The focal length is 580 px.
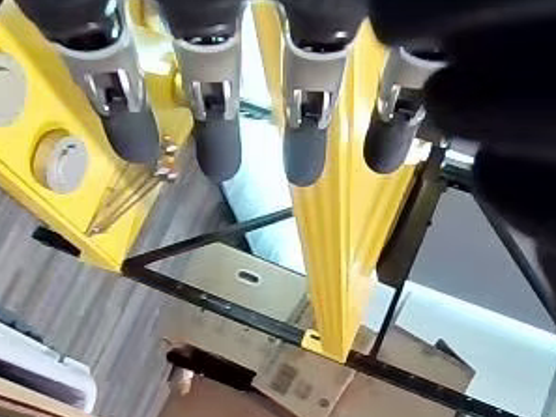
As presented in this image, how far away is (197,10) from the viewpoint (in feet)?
0.336

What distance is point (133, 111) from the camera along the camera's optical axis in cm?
16.1

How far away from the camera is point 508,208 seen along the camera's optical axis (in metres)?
0.080

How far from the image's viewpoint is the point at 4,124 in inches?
29.53

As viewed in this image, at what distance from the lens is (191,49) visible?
142 millimetres

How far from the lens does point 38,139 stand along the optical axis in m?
0.826

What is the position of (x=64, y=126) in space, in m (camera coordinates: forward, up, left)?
(0.866, 0.113, 0.304)

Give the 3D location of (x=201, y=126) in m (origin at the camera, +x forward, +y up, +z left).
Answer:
(0.178, 0.023, 0.023)

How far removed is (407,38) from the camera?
75 mm

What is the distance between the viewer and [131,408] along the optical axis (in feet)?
6.008

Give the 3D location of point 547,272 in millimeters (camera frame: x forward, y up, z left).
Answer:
(83, -9, -38)

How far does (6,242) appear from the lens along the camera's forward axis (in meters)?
1.110
